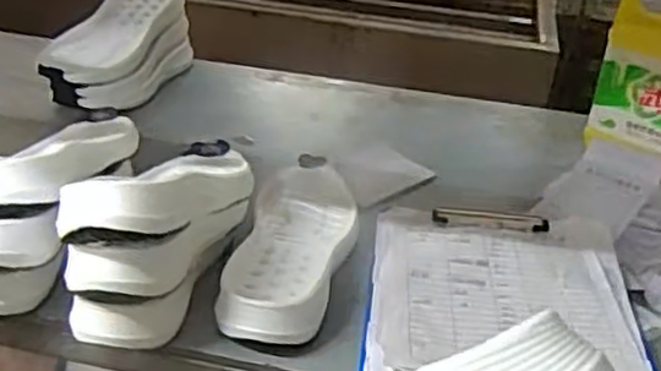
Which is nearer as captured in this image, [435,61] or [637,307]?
[637,307]

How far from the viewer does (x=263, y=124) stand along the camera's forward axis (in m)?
1.058

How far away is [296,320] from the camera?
62.8 centimetres

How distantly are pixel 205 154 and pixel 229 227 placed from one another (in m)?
0.128

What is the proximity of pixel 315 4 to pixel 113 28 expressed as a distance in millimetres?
1132

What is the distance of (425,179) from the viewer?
0.935 meters

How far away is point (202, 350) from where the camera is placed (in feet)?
2.094

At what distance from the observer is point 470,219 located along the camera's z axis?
0.842 metres

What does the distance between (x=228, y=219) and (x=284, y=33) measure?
4.173ft

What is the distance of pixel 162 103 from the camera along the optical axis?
3.615 feet

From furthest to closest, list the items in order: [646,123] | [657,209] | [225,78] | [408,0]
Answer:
[408,0] → [225,78] → [646,123] → [657,209]

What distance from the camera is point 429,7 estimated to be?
216.1 centimetres

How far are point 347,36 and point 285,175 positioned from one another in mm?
1085

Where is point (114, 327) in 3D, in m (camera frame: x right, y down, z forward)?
(-0.164, 0.108, 0.604)

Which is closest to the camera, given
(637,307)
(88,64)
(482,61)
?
(637,307)

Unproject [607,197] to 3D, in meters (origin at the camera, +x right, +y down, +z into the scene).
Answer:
(0.291, 0.013, 0.863)

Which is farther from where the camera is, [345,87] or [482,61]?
[482,61]

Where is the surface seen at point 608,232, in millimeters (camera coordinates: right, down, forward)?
(276, 46, 818)

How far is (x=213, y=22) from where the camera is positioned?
1949mm

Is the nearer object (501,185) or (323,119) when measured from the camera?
(501,185)

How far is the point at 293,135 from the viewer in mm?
1033

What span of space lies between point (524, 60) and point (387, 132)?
826 millimetres

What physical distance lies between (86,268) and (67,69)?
0.472 metres
